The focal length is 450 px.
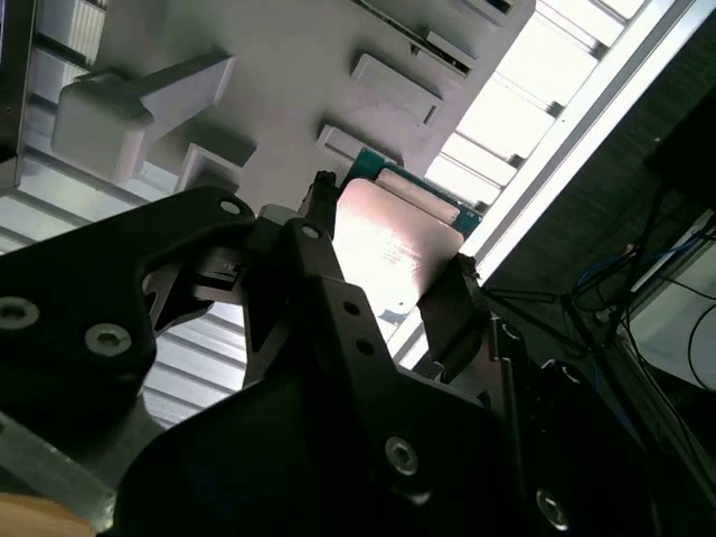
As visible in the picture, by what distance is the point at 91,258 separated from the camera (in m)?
0.074

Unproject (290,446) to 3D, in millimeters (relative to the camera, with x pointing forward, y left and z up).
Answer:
(64, 10, -26)

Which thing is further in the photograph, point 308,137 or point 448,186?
point 448,186

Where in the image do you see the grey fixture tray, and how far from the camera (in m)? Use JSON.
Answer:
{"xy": [281, 68], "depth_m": 0.273}

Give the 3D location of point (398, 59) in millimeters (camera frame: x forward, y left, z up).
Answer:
(267, -26, 125)

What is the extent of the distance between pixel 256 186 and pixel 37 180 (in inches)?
6.54

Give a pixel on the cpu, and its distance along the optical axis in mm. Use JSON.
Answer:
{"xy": [394, 238], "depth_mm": 142}

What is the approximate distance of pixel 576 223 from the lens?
1.245m

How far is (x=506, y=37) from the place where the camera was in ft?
0.849

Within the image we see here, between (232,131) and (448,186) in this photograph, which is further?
(448,186)

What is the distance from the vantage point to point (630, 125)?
3.603ft

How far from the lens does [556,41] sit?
0.265 meters

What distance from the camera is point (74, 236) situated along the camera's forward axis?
0.253 ft

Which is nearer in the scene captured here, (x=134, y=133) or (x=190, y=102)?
(x=134, y=133)

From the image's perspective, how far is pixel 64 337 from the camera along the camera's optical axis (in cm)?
6.1

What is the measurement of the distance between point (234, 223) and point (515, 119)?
0.808 ft

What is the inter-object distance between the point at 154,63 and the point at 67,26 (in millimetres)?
56

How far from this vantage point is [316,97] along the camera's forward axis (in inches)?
11.10

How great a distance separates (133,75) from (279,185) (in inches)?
4.45
